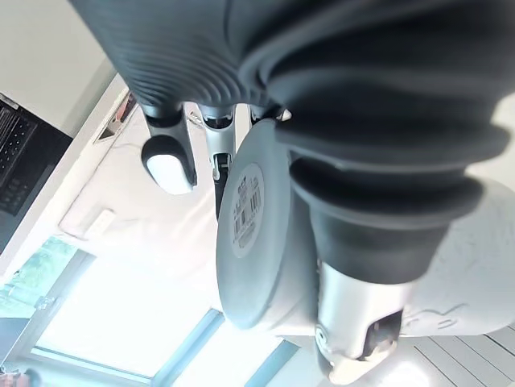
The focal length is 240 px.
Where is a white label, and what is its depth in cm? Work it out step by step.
Location: (247, 205)
Endpoints: (241, 257), (252, 164)
Size in pixels = √((252 - 241)² + (257 - 164)²) = 94 px
Real size ≈ 4.0 cm
Distance = focal length · real size / size in pixels = 240 · 4.0 / 94 = 10.2 cm
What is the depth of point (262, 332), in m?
0.085
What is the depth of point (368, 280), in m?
0.068
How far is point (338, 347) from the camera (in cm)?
8.3
